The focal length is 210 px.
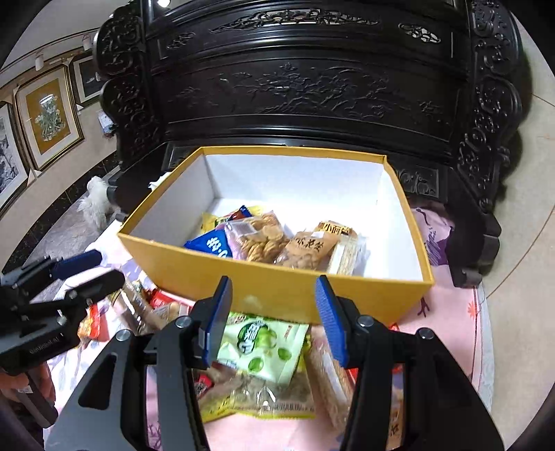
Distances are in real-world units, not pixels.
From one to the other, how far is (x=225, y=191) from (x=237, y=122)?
0.456 feet

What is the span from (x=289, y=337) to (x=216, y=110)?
0.41m

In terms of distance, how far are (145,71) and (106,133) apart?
10.191 feet

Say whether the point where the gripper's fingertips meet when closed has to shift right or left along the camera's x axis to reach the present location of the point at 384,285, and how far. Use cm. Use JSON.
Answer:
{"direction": "right", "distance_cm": 8.1}

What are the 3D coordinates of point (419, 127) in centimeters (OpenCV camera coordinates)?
(24.8, -17.3, 27.7)

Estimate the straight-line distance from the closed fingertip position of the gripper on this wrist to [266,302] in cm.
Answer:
8.3

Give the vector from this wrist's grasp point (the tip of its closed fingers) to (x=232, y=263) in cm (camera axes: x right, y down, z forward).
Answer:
(-3.6, -0.8, 3.6)

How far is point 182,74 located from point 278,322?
1.535ft

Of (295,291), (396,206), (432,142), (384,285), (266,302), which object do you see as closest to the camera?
(384,285)

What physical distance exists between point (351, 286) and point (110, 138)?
3.63 meters

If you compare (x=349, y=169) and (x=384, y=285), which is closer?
(x=384, y=285)

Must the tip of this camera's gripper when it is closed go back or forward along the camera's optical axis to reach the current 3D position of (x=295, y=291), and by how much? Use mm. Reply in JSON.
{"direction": "forward", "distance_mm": 44}

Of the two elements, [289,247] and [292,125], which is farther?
[292,125]

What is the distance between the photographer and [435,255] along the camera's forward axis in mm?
285

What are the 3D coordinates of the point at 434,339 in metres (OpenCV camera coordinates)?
(0.062, 0.044, 0.058)

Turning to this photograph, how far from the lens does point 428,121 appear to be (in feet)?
0.86

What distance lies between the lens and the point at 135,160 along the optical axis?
1.192ft

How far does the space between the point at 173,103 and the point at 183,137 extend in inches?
3.43

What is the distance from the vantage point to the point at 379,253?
29.3cm

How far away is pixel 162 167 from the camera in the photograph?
0.44m

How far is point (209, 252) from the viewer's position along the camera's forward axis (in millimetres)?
259

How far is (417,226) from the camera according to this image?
0.18 m

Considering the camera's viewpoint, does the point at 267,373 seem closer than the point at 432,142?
Yes

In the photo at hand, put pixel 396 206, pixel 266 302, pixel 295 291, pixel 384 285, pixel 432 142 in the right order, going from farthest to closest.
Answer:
pixel 432 142
pixel 396 206
pixel 266 302
pixel 295 291
pixel 384 285

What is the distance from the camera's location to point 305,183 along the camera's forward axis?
35.1cm

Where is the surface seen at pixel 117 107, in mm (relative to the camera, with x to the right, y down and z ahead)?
(-305, -230, 276)

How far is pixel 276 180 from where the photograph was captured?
36.2 centimetres
